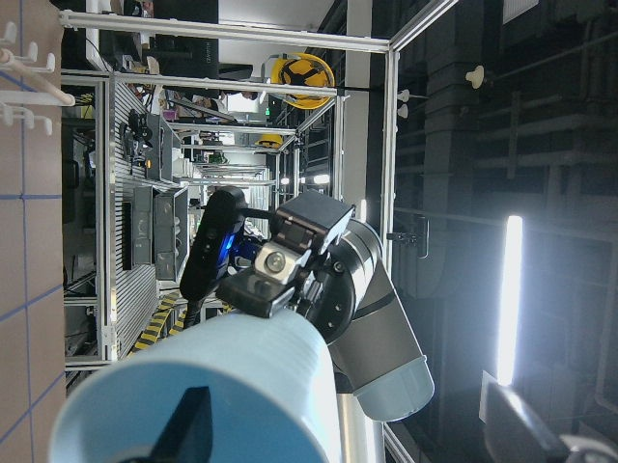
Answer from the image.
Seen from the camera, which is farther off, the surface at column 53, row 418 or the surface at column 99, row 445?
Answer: It's the surface at column 53, row 418.
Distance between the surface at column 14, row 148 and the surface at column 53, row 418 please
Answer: They're about 0.699 m apart.
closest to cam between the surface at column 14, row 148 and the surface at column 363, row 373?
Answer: Pretty sure it's the surface at column 363, row 373.
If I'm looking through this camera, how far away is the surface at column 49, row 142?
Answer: Its depth is about 1.102 m.
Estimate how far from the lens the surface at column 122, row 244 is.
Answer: 1.876 m, roughly.
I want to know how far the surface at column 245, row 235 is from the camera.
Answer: 0.315 m.
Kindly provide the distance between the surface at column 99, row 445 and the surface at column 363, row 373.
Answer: 0.283 m
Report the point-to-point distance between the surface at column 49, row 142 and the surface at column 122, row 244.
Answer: Roughly 0.836 m.
